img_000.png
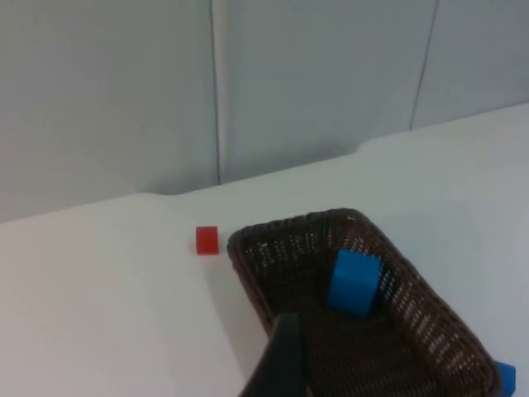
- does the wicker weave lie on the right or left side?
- right
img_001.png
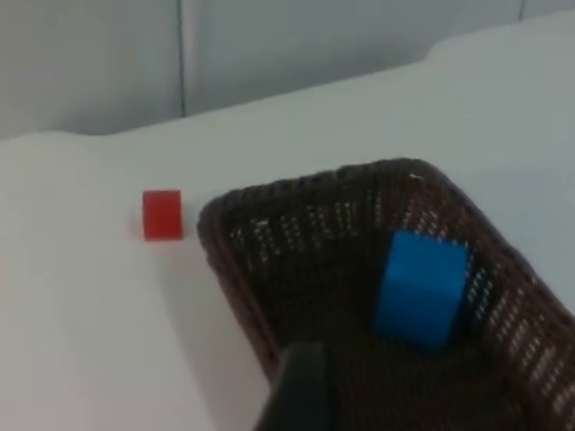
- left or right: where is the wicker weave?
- right
